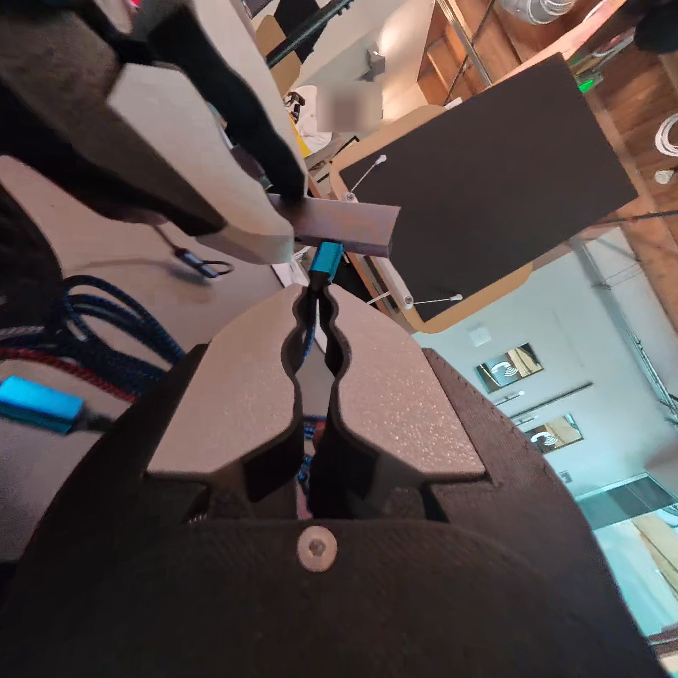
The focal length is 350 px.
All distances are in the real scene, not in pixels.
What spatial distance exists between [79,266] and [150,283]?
2.20 inches

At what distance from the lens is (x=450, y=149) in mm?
560

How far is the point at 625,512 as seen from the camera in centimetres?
478.3

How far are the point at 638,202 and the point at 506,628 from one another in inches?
194.19

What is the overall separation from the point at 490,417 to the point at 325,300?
0.204ft

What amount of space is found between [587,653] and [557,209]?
27.25 inches

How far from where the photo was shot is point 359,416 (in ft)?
0.253

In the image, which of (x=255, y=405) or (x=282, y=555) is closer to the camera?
(x=282, y=555)

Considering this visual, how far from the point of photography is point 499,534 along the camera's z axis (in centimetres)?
6.0

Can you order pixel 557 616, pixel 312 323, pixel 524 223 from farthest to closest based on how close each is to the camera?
pixel 524 223 → pixel 312 323 → pixel 557 616

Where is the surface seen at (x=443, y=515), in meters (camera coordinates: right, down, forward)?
(0.017, 0.029, 0.063)

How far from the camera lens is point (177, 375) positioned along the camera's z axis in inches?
3.29

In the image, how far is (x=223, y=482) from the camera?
6.4 centimetres

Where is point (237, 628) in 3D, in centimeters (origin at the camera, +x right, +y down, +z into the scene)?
(-1.3, 3.5, 4.5)

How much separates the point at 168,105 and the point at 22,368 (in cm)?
13.9

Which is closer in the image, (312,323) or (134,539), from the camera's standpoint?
(134,539)

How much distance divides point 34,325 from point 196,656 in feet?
0.517

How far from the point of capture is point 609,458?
5.086m

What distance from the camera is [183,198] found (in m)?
0.082

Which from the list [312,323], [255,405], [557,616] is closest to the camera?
[557,616]

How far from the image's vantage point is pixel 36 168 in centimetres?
6.3

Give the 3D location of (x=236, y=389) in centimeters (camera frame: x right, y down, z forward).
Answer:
(-2.5, 1.1, 8.1)
